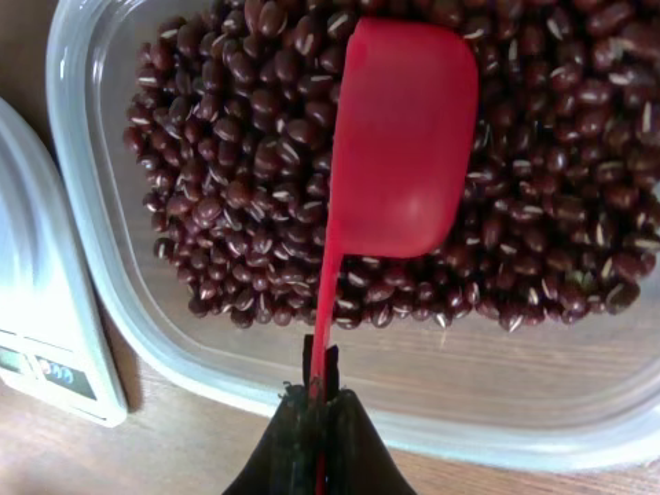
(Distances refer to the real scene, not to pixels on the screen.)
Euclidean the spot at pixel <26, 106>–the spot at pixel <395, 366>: 26.2 centimetres
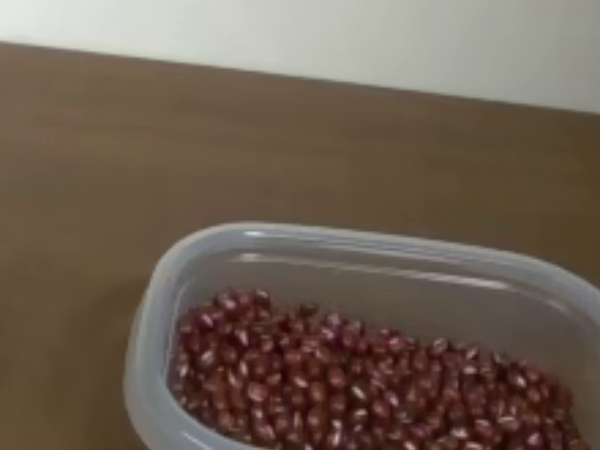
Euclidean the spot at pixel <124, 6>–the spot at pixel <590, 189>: 32.5 centimetres
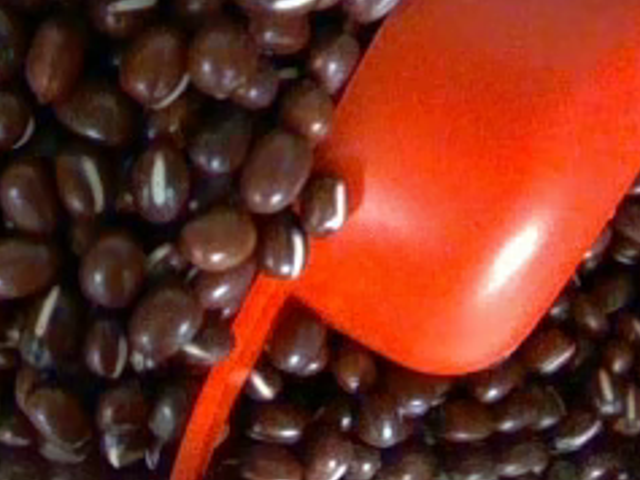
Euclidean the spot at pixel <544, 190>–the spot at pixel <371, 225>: 1.9 centimetres
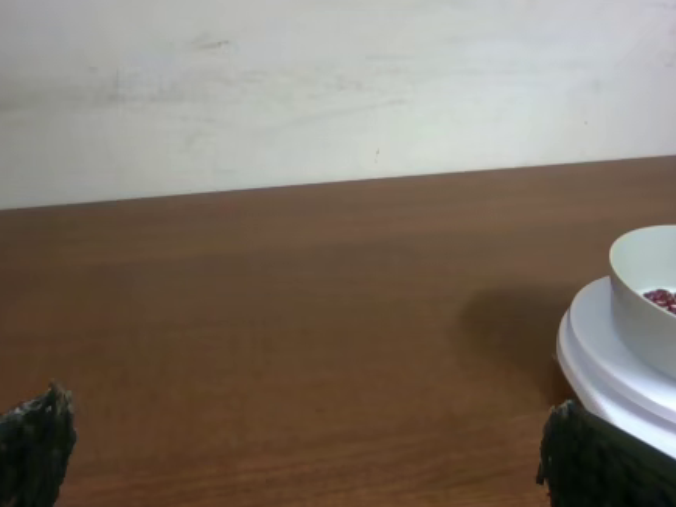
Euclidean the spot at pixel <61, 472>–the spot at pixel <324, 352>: 28.3 centimetres
